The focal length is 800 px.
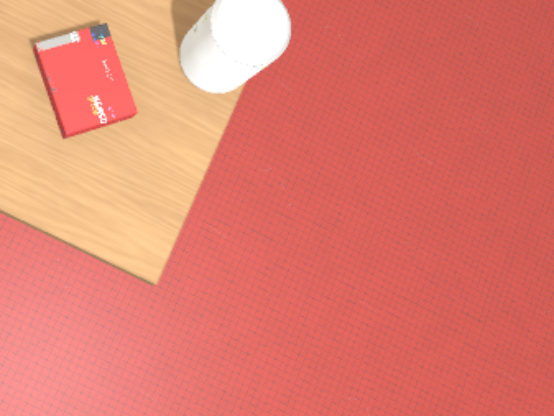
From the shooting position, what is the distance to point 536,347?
2.033m

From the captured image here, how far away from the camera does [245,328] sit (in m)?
1.771

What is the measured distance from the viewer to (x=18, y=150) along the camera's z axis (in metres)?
0.715

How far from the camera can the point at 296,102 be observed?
6.134 ft

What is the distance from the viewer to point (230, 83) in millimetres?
751

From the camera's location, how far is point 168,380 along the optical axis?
1696 millimetres

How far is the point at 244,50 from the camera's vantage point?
0.689 metres
